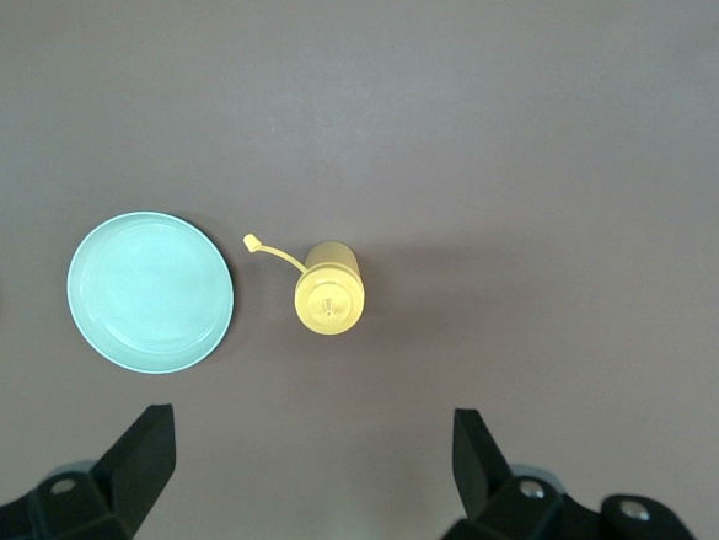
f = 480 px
**Question:** Advance the TCP 300 mm along its approach direction: would it remain short of the yellow squeeze bottle @ (328, 288)? True or false?
**Answer:** false

**Question:** Does the direction the gripper faces take it within 20 mm of the yellow squeeze bottle @ (328, 288)? True or false?
**Answer:** true

